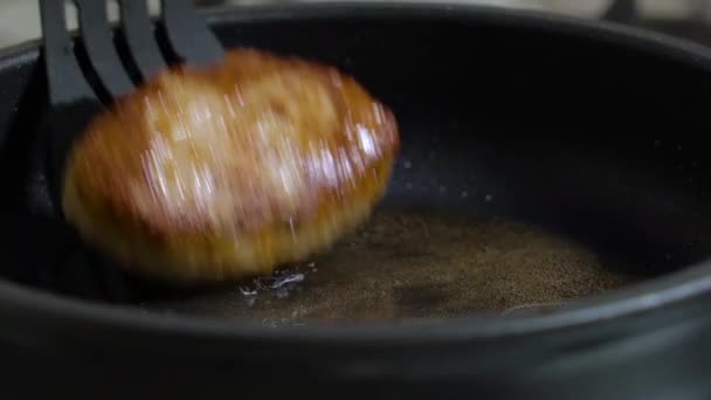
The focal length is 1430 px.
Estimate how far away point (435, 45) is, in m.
0.53
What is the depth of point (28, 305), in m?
0.32
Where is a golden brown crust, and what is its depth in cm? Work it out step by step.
Pixel: (232, 166)
Opposite edges: (63, 201), (395, 131)
Size in pixels = sqrt((395 - 63)**2 + (201 - 131)**2) = 339 px
Physical size ~ 10.0 cm
Depth = focal length * physical size / size in pixels = 1430 * 10.0 / 339 = 42.2 cm
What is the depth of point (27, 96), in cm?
48.1
